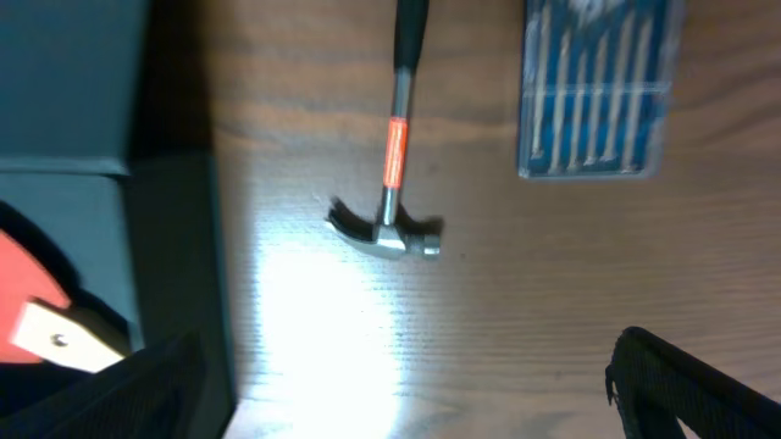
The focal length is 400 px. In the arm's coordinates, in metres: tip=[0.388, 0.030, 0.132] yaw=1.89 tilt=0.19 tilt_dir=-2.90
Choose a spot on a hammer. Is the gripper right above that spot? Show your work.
Hammer: pixel (388, 238)
Going straight down, the gripper lands at: (384, 224)
Offset right in the image ≈ 0.003 m
Offset up in the image ≈ -0.008 m
Image right, in the arm's axes = (cos(yaw), sin(yaw)) = (cos(1.89), sin(1.89)) = (-0.314, 0.949)
Image up, in the arm's axes = (-sin(yaw), cos(yaw)) = (-0.949, -0.314)
Move = offset right · image right + offset up · image up = 0.003 · (-0.314, 0.949) + (-0.008) · (-0.949, -0.314) = (0.007, 0.005) m
New position = tip + move = (0.388, 0.030) + (0.007, 0.005) = (0.395, 0.035) m
Length of the move = √(0.007² + 0.005²) = 0.009 m
Lined up (within 0.02 m)? 0.009 < 0.02, so yes
